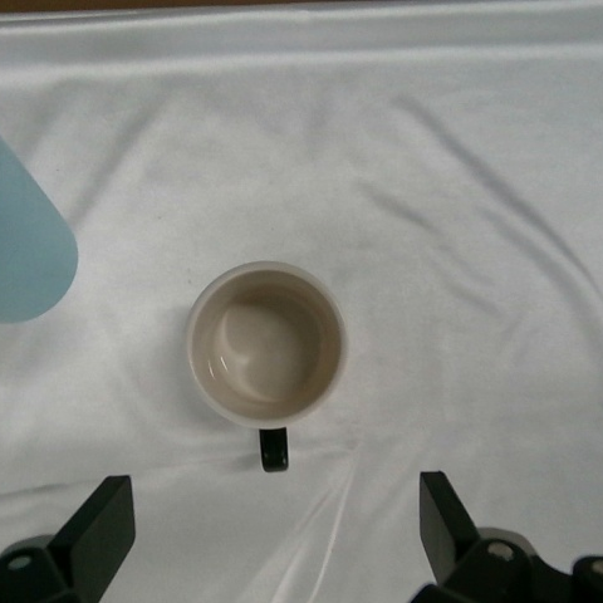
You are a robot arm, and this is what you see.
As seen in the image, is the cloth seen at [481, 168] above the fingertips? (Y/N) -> Y.
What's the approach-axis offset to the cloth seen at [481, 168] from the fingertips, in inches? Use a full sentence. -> For the fingertips to be even with the cloth seen at [481, 168], the arm must advance 9.2 inches.
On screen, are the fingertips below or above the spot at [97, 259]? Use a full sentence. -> The fingertips appear below the spot at [97, 259] in the photo.
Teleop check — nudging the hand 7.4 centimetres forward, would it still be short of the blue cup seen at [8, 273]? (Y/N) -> Y
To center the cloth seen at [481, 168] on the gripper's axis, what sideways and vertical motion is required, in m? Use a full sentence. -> It's 0.148 metres right and 0.139 metres up in the gripper's frame.
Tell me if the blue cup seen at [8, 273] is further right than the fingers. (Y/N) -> N
